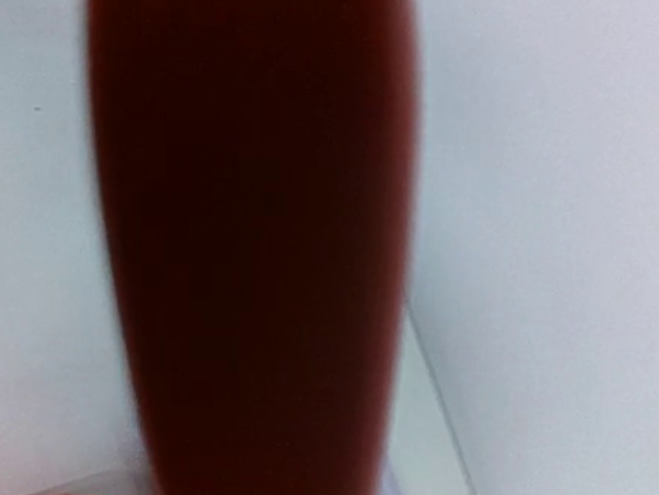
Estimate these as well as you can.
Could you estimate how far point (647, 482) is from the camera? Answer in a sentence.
The range from the camera to point (647, 482) is 44.6 cm.
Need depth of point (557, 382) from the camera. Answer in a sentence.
Point (557, 382) appears at a camera distance of 50.9 cm.
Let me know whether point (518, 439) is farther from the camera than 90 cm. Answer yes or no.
No.
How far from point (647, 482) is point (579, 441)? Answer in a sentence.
Point (579, 441) and point (647, 482) are 9.3 cm apart.
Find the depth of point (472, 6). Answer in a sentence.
The camera sees point (472, 6) at a depth of 51.9 cm.
